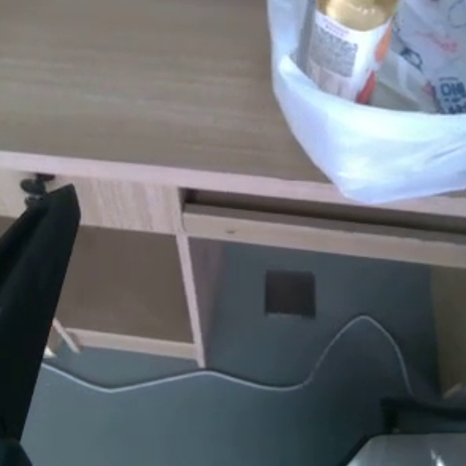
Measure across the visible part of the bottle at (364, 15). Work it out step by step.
Physical size ≈ 5.9 cm
Edges: (317, 7), (391, 21)
Size in pixels = √((391 − 317)² + (21 − 7)²) = 75 px
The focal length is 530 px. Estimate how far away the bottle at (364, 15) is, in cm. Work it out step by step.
Distance from the camera = focal length × physical size / size in pixels = 530 × 5.9 / 75 = 41.7 cm
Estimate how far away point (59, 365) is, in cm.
106.5
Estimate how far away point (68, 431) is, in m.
0.992
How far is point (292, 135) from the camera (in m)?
0.498
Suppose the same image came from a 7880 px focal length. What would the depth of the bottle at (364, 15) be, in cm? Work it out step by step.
Distance from the camera = focal length × physical size / size in pixels = 7880 × 5.9 / 75 = 619.9 cm
